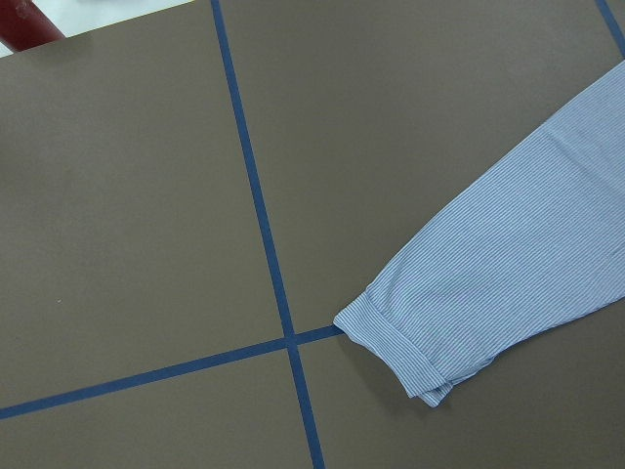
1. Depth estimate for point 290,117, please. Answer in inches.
around 18.8 inches
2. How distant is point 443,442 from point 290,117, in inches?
around 13.5 inches
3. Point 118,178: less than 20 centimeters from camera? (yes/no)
no
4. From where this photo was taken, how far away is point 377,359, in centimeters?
around 41.4 centimeters
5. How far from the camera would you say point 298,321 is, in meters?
around 0.428 meters
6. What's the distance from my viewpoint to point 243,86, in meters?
around 0.492 meters
